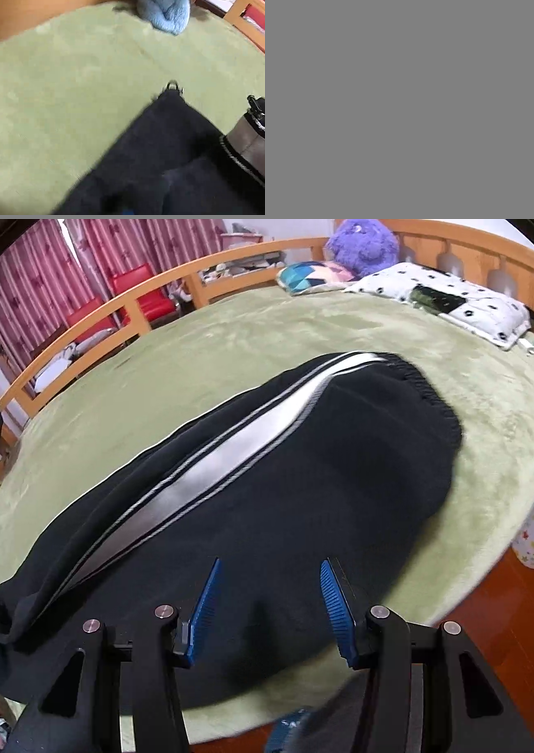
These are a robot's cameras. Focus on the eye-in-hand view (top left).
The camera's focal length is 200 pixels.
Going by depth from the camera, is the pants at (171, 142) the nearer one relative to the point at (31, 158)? no
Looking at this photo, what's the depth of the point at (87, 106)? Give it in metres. Roughly 0.171 metres.
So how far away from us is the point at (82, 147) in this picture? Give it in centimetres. Depth: 14.0 centimetres.
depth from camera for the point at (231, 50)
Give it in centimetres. 59.9 centimetres or so.
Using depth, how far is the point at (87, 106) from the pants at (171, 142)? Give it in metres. It's about 0.081 metres.
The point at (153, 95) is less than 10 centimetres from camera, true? no
